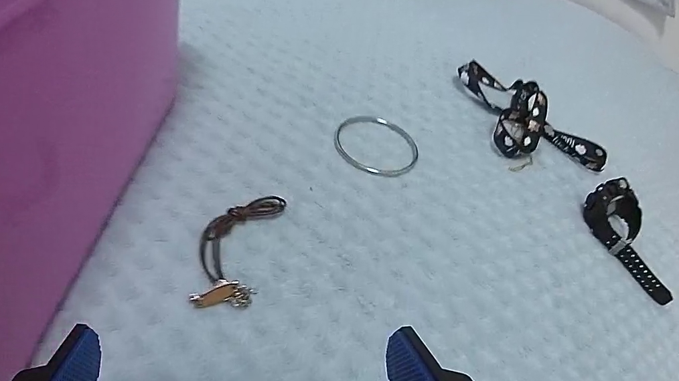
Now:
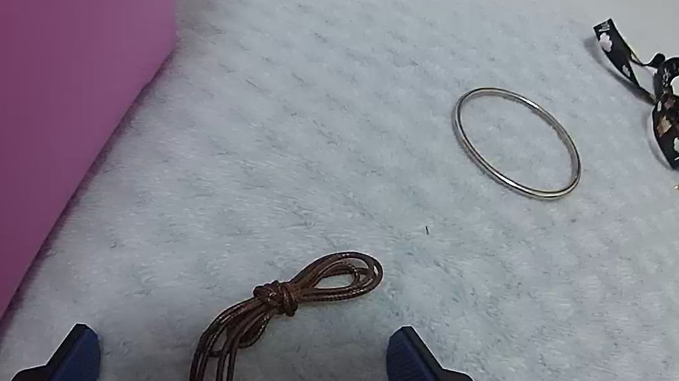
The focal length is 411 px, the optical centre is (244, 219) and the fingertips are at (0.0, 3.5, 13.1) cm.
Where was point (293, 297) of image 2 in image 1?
[245, 212]
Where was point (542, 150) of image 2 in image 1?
[390, 150]
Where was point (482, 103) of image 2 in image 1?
[356, 126]
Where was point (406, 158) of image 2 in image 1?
[303, 155]
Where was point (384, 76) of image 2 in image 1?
[295, 113]
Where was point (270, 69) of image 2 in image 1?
[231, 111]
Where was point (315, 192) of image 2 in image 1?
[254, 174]
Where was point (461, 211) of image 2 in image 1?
[333, 181]
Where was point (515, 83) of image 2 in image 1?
[383, 112]
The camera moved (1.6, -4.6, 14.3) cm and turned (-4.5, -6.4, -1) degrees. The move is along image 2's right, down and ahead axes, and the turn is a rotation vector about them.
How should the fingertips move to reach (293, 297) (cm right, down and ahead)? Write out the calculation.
In image 1: (245, 212)
Lens distortion: small
Corrected for the turn = (245, 212) rotated by (4.5, 6.4, 1) degrees = (292, 180)
Parallax in y = 180 - 297 = -117 px
Pixels from centre = 180 - 219 = -39 px
Depth = (focal length · move down - pixels from centre · move ahead) / parallax = (411 · (-4.6) - (-39) · 14.3) / (-117) = (-1890.6 - (-557.7)) / (-117) = -1332.9 / (-117) = 11.4 cm
Right of the camera = (x - centre x) · depth / focal length = (293 - 244) · 11.4 / 411 = 1.4 cm
Down from the camera = (y - centre y) · depth / focal length = (297 - 219) · 11.4 / 411 = 2.2 cm
Offset = (right, down, depth) - fingertips = (1.4, 2.2, 11.4) - (0.0, 3.5, 13.1) = (1.4, -1.3, -1.7) cm
If I closed now, would that point be between the fingertips? maybe
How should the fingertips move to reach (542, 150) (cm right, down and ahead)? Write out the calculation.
In image 1: (390, 150)
Lens distortion: too large to triangulate
Depth by eye ≈ 15.5 cm
Right of the camera ≈ 14.1 cm
Down from the camera ≈ -3.3 cm
Offset = (right, down, depth) - fingertips = (14.1, -3.3, 15.5) - (0.0, 3.5, 13.1) = (14.1, -6.8, 2.4) cm
If I closed now, would that point be between the fingertips? no
